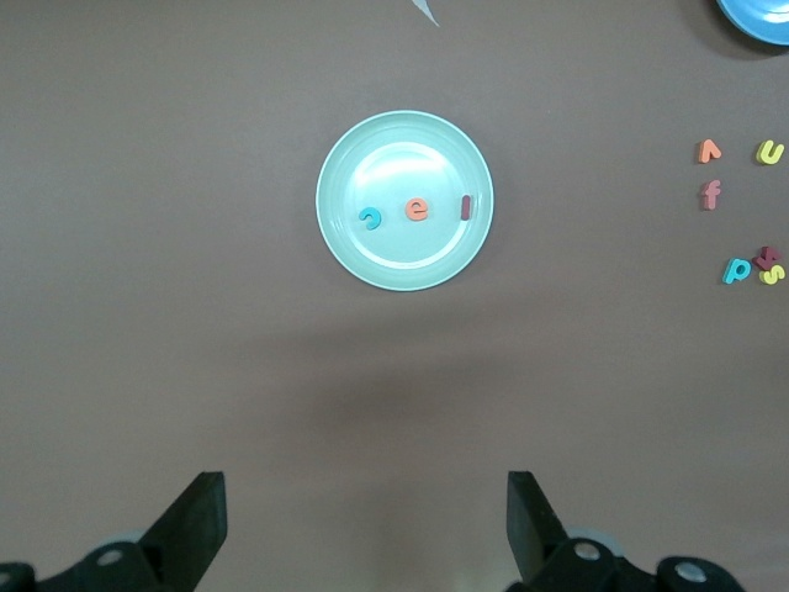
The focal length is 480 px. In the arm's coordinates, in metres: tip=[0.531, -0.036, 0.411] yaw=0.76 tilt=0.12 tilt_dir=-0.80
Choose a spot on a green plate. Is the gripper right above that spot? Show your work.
Green plate: pixel (403, 200)
Spot straight below the gripper: (388, 283)
Gap right in the image ≈ 0.018 m
Gap up in the image ≈ 0.093 m
Image right, in the arm's axes = (cos(yaw), sin(yaw)) = (cos(0.76), sin(0.76)) = (0.725, 0.689)
Image up, in the arm's axes = (-sin(yaw), cos(yaw)) = (-0.689, 0.725)
Move = gap right * image right + gap up * image up = 0.018 * (0.725, 0.689) + 0.093 * (-0.689, 0.725) = (-0.051, 0.080) m
Goal = tip + move = (0.531, -0.036) + (-0.051, 0.080) = (0.480, 0.044) m
Length of the move = sqrt((-0.051)^2 + 0.080^2) = 0.095 m
Lined up (within 0.02 m)? 0.095 >= 0.02, so no
